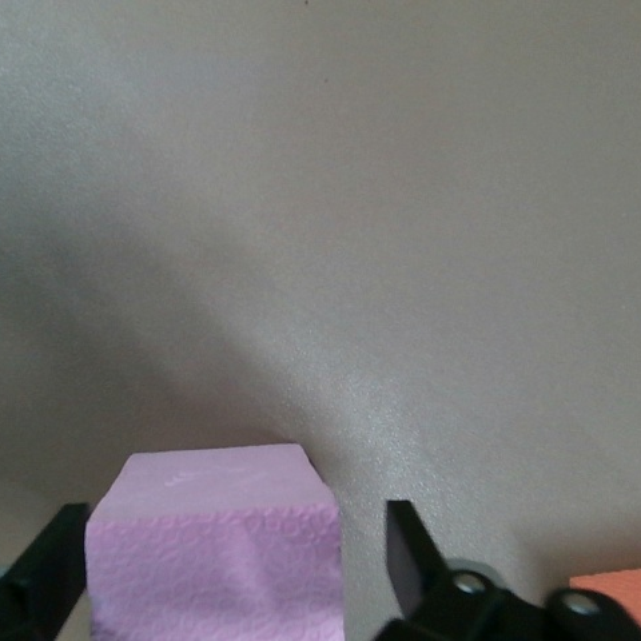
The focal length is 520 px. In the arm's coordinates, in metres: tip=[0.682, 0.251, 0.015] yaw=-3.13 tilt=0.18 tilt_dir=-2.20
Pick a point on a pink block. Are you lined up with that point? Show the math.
Pink block: at (219, 548)
Spot straight below the gripper: (240, 510)
Offset right in the picture ≈ -0.007 m
Offset up in the picture ≈ 0.008 m (measured parallel to the ground, though from here the point appears below the landing spot)
Picture right, in the arm's axes = (cos(yaw), sin(yaw)) = (cos(-3.13), sin(-3.13)) = (-1.000, -0.012)
Picture up, in the arm's axes = (-sin(yaw), cos(yaw)) = (0.012, -1.000)
Move = offset right × picture right + offset up × picture up = -0.007 × (-1.000, -0.012) + 0.008 × (0.012, -1.000) = (0.007, -0.008) m
Goal = tip + move = (0.682, 0.251) + (0.007, -0.008) = (0.689, 0.243) m
Length of the move = √(0.007² + (-0.008)²) = 0.011 m
Lined up (within 0.02 m)? 0.011 < 0.02, so yes
